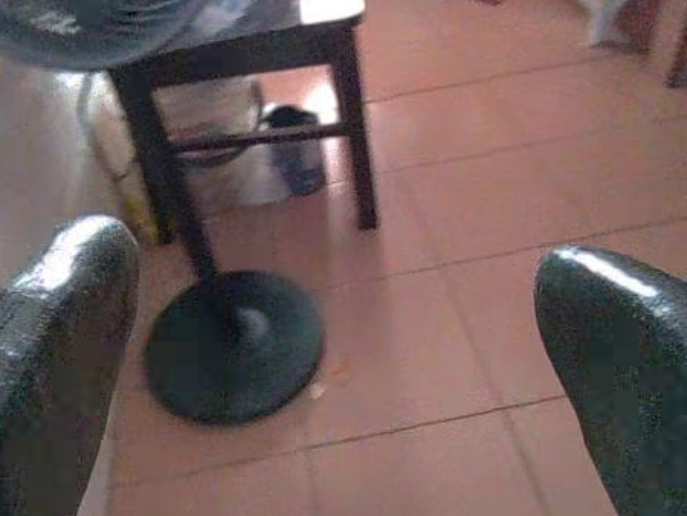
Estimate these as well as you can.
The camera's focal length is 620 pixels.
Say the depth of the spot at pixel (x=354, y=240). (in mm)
Around 1144 mm.

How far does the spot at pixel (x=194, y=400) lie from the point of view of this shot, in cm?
It's about 91.6 cm away.

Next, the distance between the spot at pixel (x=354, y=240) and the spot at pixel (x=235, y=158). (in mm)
It comes to 264 mm.

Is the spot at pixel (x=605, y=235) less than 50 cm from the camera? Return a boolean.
false

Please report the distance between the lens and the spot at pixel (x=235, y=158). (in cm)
Roughly 112.0 cm from the viewpoint.

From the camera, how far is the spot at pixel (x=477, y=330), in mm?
987 mm, roughly.

